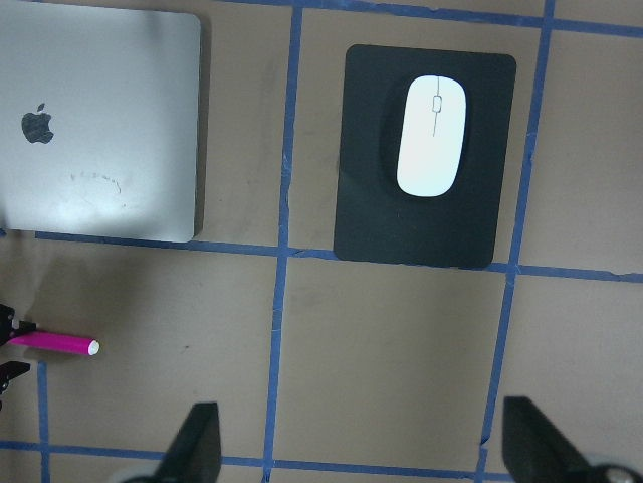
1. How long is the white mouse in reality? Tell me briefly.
Somewhere around 11.2 centimetres.
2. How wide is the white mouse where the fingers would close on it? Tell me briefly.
Just about 5.8 centimetres.
